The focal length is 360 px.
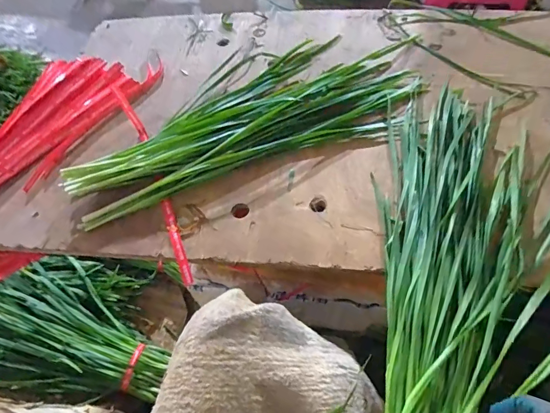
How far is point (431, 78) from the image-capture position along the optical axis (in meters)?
0.550

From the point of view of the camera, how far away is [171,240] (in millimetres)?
440

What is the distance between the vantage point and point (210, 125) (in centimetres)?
51.1

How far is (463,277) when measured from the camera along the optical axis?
366 millimetres

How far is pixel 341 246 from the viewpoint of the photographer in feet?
1.377

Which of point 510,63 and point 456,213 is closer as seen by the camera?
point 456,213

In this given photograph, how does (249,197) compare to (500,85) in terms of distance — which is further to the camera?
(500,85)

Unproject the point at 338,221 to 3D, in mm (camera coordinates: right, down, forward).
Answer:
(77, 18, 438)

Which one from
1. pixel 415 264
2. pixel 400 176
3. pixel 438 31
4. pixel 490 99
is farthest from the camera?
pixel 438 31

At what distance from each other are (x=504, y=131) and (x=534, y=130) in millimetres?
37

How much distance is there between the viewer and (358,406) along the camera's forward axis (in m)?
0.343

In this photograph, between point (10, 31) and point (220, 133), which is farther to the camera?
point (10, 31)

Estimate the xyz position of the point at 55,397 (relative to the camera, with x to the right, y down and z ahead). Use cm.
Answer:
(-39.9, 34.8, 66.0)

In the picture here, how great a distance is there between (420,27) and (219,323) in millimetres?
583

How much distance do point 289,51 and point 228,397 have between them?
0.520m

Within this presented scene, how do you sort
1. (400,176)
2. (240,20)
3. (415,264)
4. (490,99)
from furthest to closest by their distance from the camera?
(240,20), (490,99), (400,176), (415,264)

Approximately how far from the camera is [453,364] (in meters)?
0.325

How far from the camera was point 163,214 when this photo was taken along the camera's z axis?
1.503 ft

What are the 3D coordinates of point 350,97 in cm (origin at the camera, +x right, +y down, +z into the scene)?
(11.2, -16.0, 53.4)

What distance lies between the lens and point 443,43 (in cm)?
59.5

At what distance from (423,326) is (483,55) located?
455 mm

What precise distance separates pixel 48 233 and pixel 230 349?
11.55 inches

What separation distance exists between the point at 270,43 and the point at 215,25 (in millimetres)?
126
